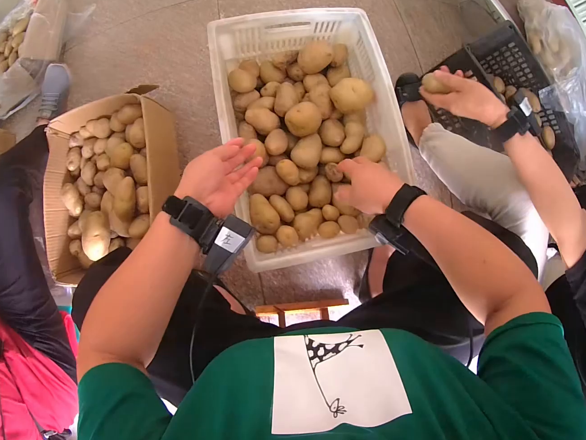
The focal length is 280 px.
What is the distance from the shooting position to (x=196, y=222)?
0.931 ft

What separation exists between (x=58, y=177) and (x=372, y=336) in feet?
2.44

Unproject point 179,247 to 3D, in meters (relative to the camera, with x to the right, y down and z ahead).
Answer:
(-0.121, 0.029, 0.276)

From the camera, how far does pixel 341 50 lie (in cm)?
53.4

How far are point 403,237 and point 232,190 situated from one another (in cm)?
23.9

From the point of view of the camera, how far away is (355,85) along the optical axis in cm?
47.0

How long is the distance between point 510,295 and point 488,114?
231mm

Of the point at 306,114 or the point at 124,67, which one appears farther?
the point at 124,67

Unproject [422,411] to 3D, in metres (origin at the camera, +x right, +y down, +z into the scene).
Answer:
(0.107, 0.153, 0.166)

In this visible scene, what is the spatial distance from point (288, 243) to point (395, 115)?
302 mm

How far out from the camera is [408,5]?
2.358 feet

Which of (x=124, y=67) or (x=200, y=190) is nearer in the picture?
(x=200, y=190)

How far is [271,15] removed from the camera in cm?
41.7

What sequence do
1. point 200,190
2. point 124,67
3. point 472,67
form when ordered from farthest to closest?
point 124,67 > point 472,67 > point 200,190

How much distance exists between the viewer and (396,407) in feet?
0.59

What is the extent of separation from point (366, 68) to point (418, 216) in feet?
1.20

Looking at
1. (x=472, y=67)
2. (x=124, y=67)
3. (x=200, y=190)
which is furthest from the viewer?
(x=124, y=67)

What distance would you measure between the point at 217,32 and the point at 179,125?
309 mm

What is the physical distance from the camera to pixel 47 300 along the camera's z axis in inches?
14.67

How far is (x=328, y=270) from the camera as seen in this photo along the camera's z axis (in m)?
0.72

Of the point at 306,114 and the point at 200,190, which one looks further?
the point at 306,114

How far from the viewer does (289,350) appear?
0.27 m

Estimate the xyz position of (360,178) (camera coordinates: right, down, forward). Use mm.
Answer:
(96, -60, 383)
